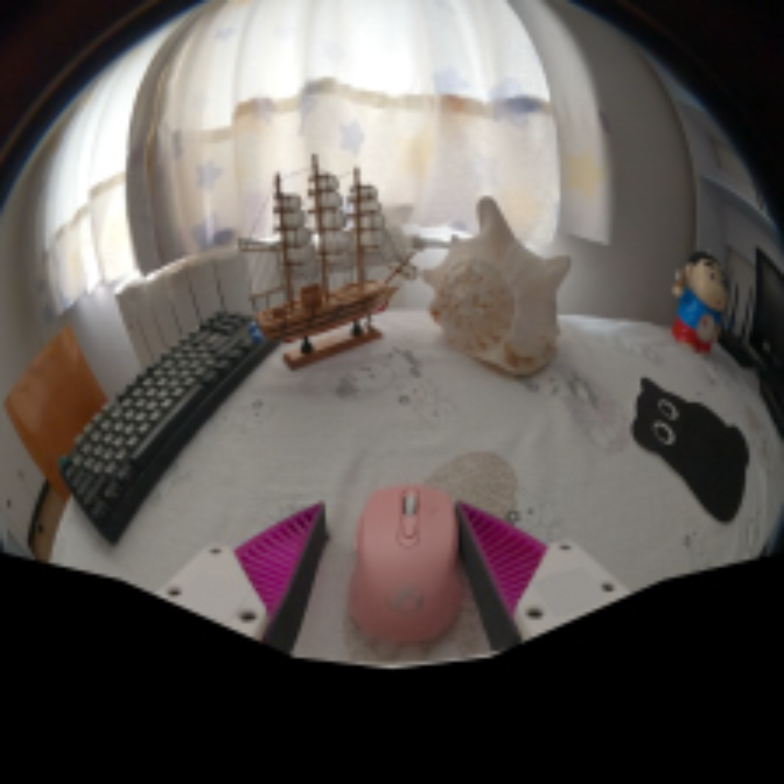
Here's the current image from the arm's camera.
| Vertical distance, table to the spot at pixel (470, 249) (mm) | 121 |
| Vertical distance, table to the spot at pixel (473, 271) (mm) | 100 |
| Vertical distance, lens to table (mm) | 195 |
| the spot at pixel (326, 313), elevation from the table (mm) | 59 |
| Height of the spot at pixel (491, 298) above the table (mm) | 75 |
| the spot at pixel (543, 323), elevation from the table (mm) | 57 |
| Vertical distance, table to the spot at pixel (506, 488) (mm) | 0 |
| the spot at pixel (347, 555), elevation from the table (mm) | 0 |
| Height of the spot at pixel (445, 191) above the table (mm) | 193 |
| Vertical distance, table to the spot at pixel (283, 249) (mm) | 143 |
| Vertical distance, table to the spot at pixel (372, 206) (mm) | 175 |
